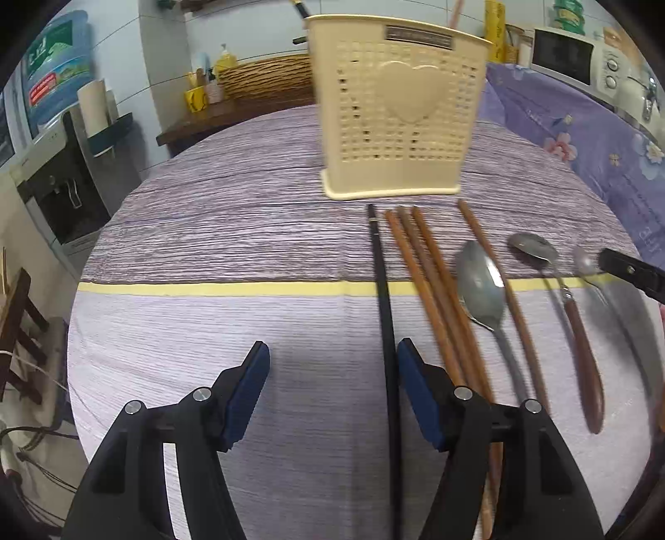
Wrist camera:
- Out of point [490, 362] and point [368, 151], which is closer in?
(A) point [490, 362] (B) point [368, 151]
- (A)
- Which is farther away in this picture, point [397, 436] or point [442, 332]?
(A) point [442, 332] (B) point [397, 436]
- (A)
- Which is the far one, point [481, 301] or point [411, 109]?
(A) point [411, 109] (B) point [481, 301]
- (A)
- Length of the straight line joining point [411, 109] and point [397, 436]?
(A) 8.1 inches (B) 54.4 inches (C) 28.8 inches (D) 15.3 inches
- (A)
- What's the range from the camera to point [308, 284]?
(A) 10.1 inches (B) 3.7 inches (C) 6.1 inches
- (C)
